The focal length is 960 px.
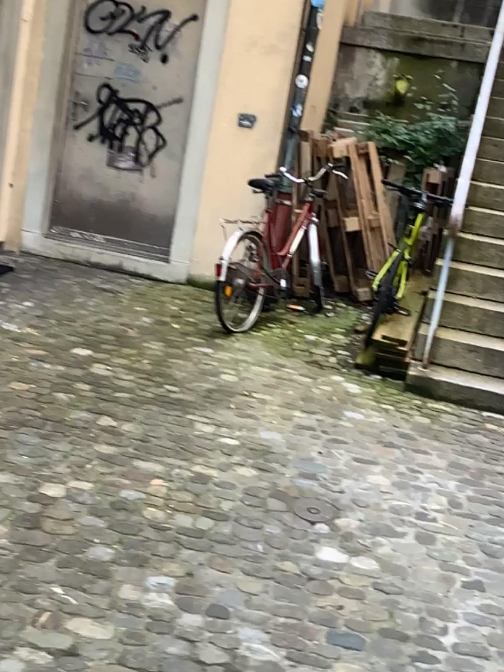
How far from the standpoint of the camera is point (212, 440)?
406 cm

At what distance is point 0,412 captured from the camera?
398cm

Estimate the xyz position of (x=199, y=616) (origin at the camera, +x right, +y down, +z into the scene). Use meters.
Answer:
(-0.15, 0.80, 2.77)

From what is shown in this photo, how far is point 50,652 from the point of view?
2.52 meters

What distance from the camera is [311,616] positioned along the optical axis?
112 inches

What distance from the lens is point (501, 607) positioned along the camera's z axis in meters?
3.06

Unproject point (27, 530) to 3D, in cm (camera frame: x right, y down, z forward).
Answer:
(-71, 62, 310)

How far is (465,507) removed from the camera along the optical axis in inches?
149

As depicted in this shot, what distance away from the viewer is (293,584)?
3020 mm

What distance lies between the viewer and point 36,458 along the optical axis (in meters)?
3.63

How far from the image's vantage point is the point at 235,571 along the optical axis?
3.05m
